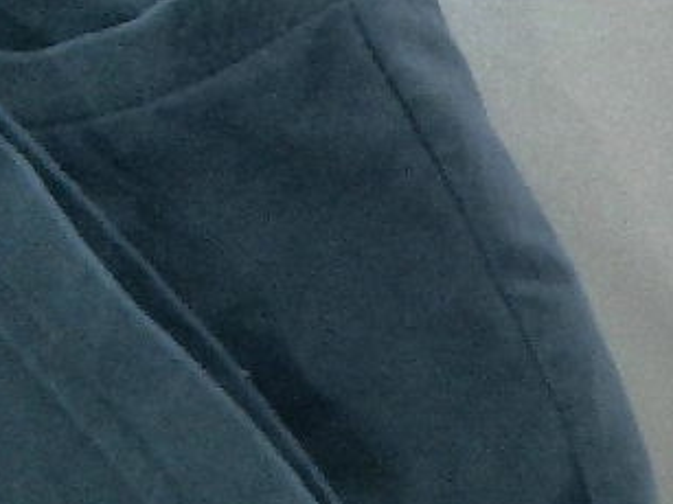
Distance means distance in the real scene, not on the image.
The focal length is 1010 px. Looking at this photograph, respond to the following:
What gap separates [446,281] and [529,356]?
0.059 feet

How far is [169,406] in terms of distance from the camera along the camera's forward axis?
0.162 meters

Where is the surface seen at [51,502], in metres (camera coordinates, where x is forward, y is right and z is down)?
(0.165, -0.044, 0.039)

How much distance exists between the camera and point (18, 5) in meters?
0.186

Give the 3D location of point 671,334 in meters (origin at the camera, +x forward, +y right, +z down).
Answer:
(0.165, 0.056, 0.014)

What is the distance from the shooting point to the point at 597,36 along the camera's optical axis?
0.176 metres

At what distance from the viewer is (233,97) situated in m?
0.173

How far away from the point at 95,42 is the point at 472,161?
0.217 feet

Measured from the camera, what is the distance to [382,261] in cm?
16.7

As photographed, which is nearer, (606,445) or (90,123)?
(606,445)

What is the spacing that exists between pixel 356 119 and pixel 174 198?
0.033 metres

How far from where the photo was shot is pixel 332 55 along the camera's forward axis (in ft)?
0.557

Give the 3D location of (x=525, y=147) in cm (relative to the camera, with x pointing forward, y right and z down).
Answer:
(17.5, 3.3, -1.8)

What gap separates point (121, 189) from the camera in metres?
0.176

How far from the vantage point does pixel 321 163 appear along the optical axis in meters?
0.170

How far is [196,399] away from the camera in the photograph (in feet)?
0.531

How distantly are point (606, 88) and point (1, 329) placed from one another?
10.8 centimetres

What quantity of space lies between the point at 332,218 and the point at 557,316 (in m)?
0.041
